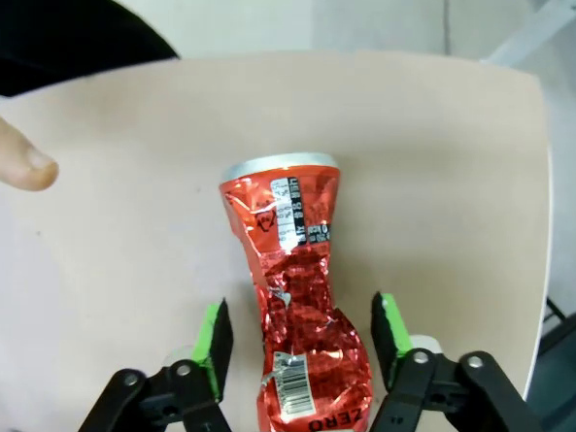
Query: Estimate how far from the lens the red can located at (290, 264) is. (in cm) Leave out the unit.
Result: 13
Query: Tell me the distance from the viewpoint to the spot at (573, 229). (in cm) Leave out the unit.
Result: 98
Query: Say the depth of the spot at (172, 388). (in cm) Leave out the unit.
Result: 9
